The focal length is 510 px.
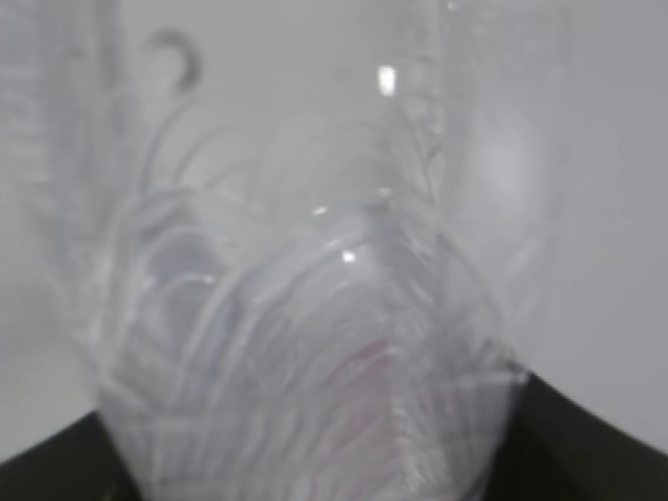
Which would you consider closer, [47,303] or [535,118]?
[47,303]

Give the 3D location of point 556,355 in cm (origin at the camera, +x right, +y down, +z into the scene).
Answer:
(13.1, 7.3, 30.6)

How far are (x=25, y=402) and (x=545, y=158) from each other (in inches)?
11.49

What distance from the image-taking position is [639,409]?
28.4 centimetres

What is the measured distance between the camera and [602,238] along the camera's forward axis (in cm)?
29.3

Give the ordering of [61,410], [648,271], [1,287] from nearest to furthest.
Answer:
[1,287]
[61,410]
[648,271]

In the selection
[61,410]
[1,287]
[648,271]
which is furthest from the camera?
[648,271]

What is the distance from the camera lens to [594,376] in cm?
29.5

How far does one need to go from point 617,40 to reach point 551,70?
36mm

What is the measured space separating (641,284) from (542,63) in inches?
5.41

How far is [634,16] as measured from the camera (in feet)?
0.937

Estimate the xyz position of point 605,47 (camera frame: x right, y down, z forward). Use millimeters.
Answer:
(153, -104, 293)

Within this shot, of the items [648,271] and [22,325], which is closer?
[22,325]

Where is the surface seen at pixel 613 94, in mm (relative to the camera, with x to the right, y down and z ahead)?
(156, -77, 291)

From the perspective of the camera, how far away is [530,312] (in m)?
0.299

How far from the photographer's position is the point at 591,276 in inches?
11.68

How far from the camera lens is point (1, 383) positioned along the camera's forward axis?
0.696 ft

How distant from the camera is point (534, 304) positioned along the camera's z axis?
301 millimetres

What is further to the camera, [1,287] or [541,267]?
[541,267]

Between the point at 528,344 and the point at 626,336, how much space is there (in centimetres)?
5.2

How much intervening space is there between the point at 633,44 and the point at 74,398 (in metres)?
0.344

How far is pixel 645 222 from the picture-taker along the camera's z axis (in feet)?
0.928

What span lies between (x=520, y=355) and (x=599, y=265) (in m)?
0.068
